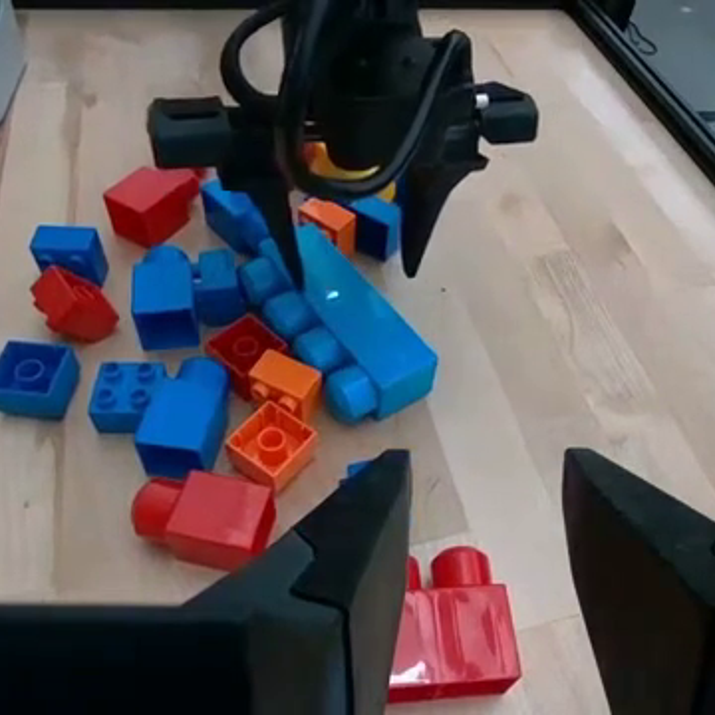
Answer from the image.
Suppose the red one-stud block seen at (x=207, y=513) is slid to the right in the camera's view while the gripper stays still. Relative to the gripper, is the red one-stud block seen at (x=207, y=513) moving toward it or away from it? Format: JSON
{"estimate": "toward it"}
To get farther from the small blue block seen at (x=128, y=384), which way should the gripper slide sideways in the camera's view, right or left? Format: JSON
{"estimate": "right"}
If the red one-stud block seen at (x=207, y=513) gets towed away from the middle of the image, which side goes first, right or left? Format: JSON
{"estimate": "left"}
